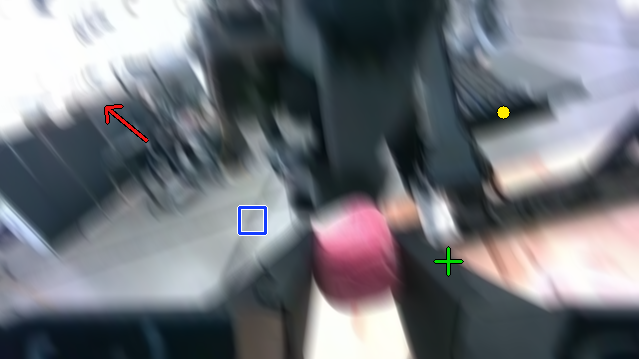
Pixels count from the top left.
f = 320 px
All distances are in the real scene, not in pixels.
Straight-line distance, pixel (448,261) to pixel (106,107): 16 feet.
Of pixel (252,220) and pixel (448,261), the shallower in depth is pixel (448,261).
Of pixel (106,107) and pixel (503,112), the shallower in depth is pixel (503,112).
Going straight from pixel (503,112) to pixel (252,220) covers 8 feet.
